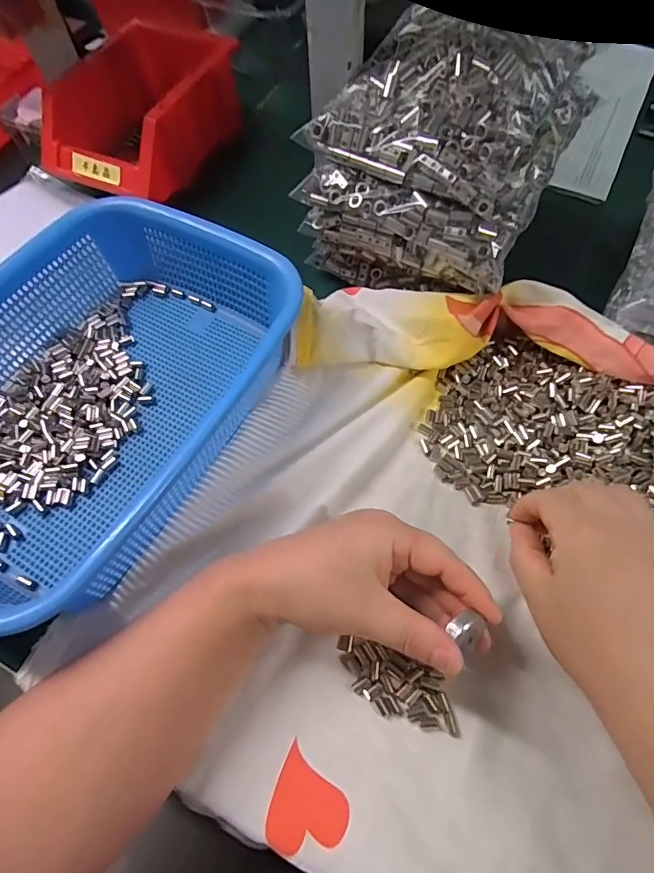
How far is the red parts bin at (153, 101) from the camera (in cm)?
46.4
